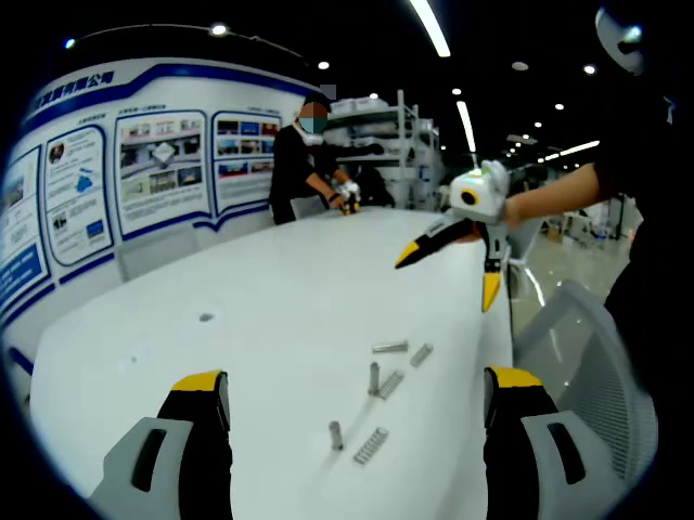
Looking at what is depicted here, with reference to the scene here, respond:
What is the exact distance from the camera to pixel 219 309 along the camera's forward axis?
1.547 ft

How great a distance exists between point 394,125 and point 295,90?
1465mm

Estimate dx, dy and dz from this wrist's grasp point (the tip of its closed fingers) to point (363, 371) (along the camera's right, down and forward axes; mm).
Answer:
(13, 100, 204)

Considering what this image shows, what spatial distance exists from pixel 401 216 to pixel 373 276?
99.8 cm

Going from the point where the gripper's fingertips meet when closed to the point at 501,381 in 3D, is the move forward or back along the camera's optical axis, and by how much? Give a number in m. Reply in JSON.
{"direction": "back", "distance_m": 0.037}

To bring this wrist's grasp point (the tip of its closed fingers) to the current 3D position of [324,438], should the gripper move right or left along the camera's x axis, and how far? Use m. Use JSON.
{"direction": "left", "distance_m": 0.037}

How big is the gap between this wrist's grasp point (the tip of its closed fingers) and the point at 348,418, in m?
0.184

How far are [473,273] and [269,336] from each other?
0.580m

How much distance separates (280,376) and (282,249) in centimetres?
63.4

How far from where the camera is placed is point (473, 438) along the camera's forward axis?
19.2cm

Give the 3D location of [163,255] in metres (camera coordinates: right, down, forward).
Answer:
(-0.828, -0.046, 0.753)

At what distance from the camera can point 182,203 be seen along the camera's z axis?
161.6 centimetres

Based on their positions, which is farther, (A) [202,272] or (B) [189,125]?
(B) [189,125]

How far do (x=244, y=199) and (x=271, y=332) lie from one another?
2250 mm

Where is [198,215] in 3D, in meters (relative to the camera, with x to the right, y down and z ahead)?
(-1.462, -0.482, 1.797)

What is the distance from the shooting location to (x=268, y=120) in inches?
86.21

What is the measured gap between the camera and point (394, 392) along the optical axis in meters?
0.279

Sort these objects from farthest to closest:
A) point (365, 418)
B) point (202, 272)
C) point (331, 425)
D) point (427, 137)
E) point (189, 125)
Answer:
point (427, 137)
point (189, 125)
point (202, 272)
point (365, 418)
point (331, 425)

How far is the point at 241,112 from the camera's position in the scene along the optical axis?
184.6cm

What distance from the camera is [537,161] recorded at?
374.9cm

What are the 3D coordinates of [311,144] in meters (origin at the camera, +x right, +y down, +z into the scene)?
(-0.274, -0.806, 1.365)

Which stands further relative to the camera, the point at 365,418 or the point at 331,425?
the point at 365,418

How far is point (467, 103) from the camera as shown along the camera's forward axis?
3374 millimetres

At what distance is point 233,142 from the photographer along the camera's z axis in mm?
1908

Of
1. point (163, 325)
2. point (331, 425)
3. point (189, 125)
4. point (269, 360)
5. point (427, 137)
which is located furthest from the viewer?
point (427, 137)

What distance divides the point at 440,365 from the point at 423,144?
3.500 metres
